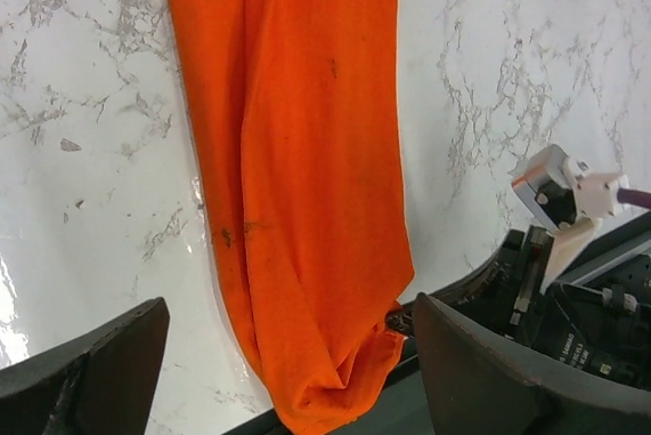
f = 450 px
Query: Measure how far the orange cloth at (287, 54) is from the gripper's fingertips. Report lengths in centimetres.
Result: ~20.4 centimeters.
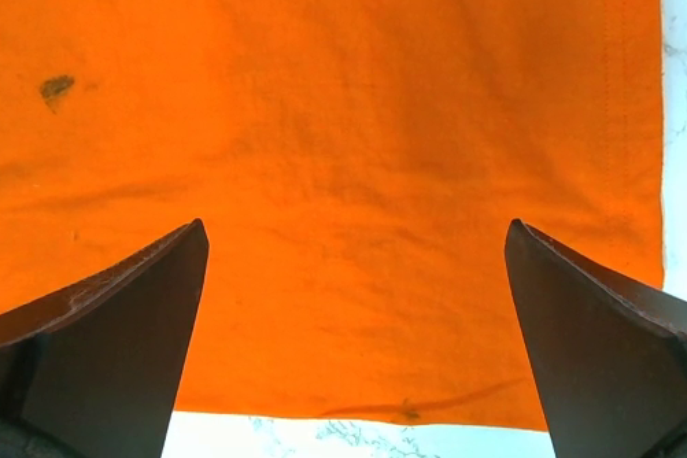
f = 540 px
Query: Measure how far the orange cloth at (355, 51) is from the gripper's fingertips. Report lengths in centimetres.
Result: ~11.1 centimeters.
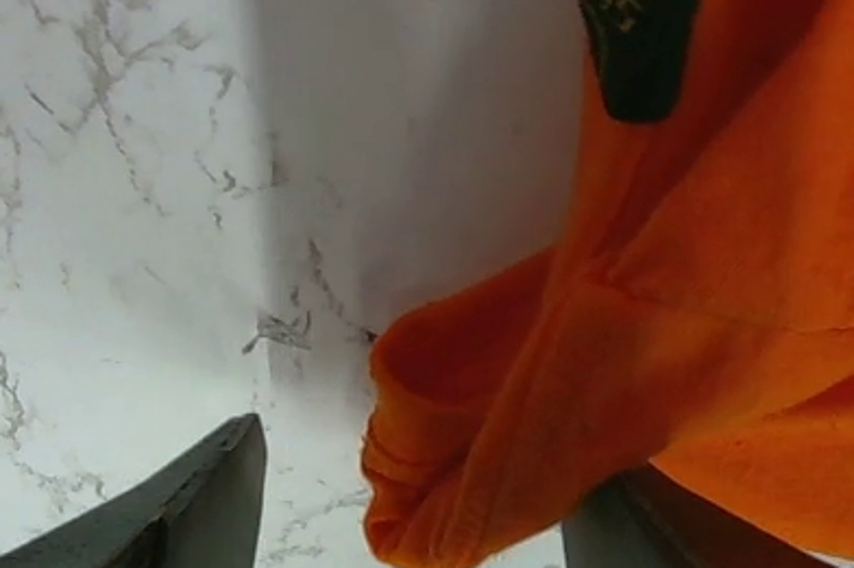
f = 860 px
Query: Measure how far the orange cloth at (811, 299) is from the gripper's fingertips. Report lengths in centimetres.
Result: ~7.0 centimeters.
